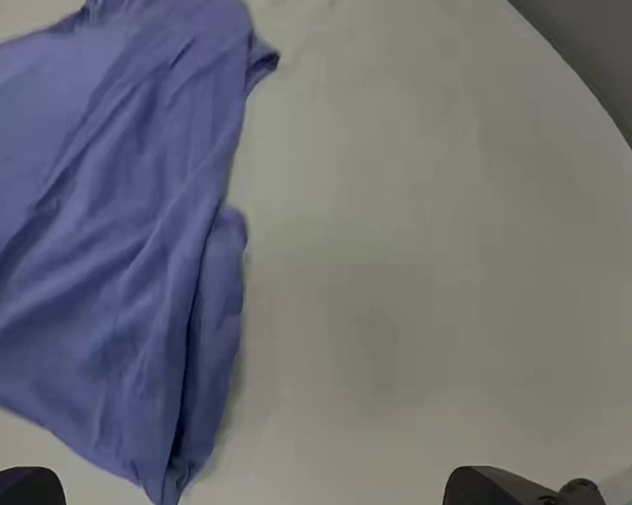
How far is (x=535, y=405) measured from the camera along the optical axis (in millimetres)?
224

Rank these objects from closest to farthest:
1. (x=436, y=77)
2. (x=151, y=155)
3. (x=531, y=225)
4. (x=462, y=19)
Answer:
(x=151, y=155), (x=531, y=225), (x=436, y=77), (x=462, y=19)

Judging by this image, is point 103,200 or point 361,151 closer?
point 103,200

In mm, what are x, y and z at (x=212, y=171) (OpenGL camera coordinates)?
(-66, 54, -231)

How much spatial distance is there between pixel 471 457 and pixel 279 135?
0.258 meters

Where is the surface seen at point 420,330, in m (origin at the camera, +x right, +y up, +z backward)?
(0.064, -0.046, -0.215)

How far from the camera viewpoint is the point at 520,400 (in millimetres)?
221

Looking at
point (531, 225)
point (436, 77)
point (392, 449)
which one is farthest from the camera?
point (436, 77)

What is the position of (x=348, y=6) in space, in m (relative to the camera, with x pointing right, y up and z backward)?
(0.054, 0.319, -0.410)

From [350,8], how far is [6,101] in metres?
0.402

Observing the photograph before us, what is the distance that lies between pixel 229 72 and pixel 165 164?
10.6cm

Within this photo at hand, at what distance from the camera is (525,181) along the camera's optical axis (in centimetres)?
30.8

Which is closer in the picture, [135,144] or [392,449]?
[392,449]

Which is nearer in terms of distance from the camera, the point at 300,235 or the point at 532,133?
the point at 300,235

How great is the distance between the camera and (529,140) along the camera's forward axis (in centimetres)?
34.6

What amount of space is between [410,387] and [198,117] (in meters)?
0.237

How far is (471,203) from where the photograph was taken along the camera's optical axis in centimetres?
27.3

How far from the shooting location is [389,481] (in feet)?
0.611

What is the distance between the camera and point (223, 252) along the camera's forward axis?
0.686 feet

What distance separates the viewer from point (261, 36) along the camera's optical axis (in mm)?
332

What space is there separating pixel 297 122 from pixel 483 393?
0.233m

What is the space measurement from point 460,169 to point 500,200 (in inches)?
1.66

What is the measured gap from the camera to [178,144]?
241 mm
